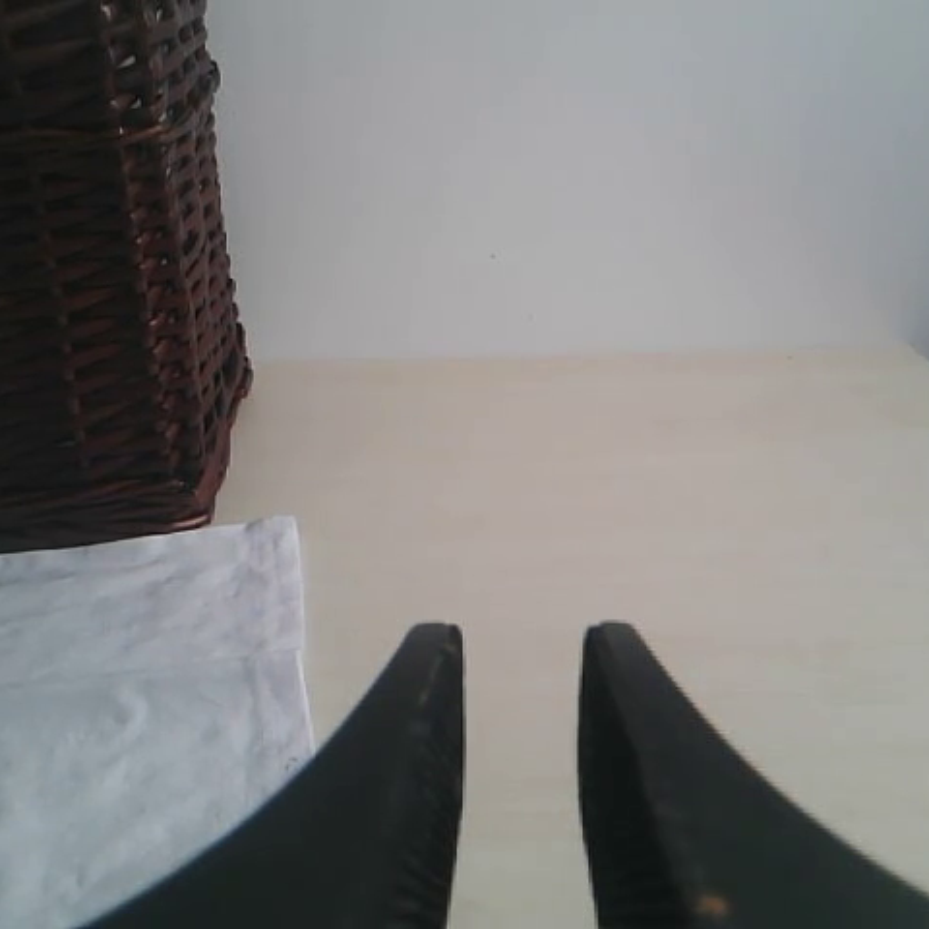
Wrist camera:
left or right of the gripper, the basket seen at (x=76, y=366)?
Left.
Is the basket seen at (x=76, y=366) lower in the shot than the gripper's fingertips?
No.
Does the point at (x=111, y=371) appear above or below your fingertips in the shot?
Above.
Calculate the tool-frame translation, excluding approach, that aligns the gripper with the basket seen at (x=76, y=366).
Left by 0.193 meters; down by 0.053 meters.
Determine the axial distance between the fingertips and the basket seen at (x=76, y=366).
0.311 meters.
